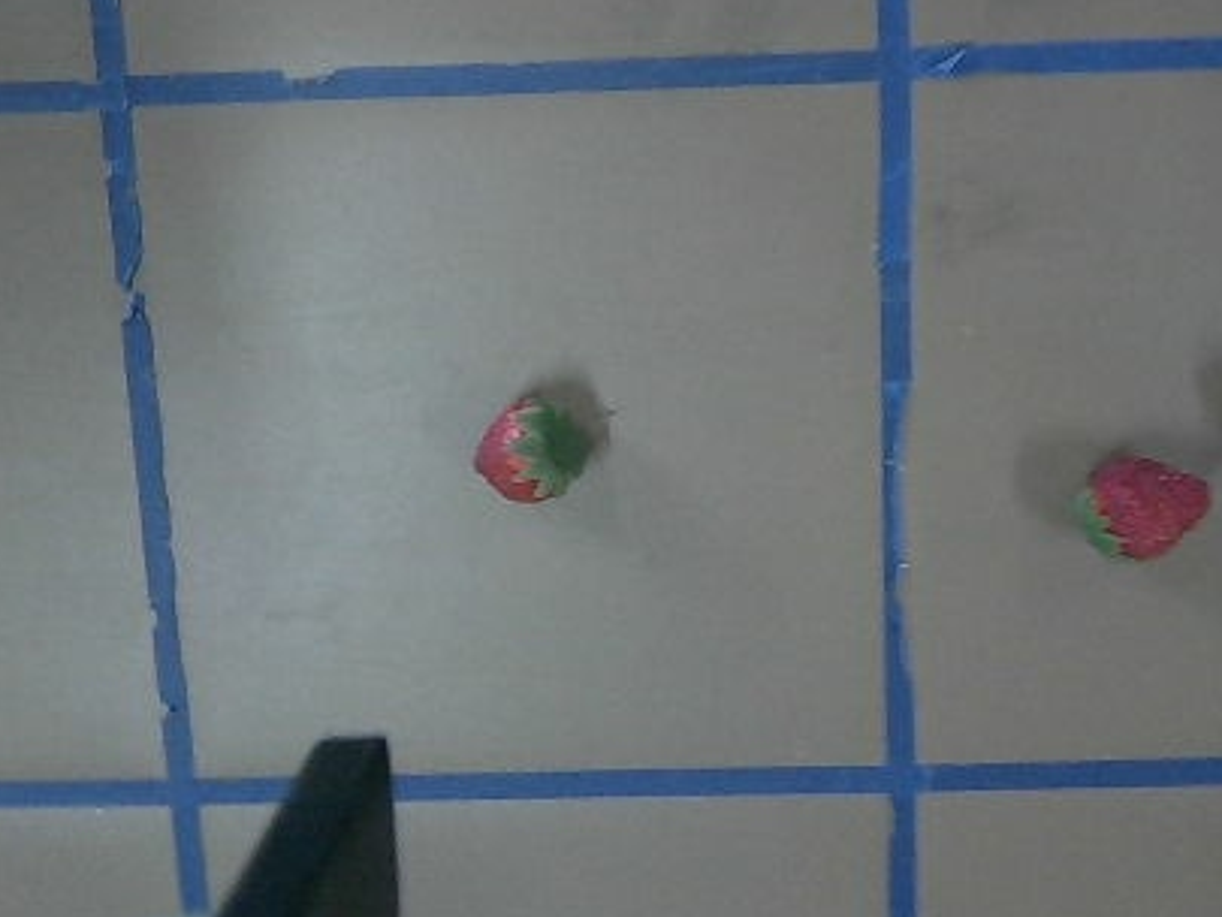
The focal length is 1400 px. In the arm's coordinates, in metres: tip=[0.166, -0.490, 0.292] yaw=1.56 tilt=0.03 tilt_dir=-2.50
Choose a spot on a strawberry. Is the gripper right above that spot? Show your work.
Strawberry: pixel (1139, 508)
Going straight down, the gripper lands at: (765, 361)
Offset right in the image ≈ 0.111 m
Offset up in the image ≈ -0.044 m
Image right, in the arm's axes = (cos(yaw), sin(yaw)) = (cos(1.56), sin(1.56)) = (0.011, 1.000)
Image up, in the arm's axes = (-sin(yaw), cos(yaw)) = (-1.000, 0.011)
Move = offset right * image right + offset up * image up = 0.111 * (0.011, 1.000) + (-0.044) * (-1.000, 0.011) = (0.045, 0.111) m
New position = tip + move = (0.166, -0.490) + (0.045, 0.111) = (0.211, -0.379) m
Length of the move = sqrt(0.045^2 + 0.111^2) = 0.120 m
Lined up (within 0.02 m)? 0.120 >= 0.02, so no
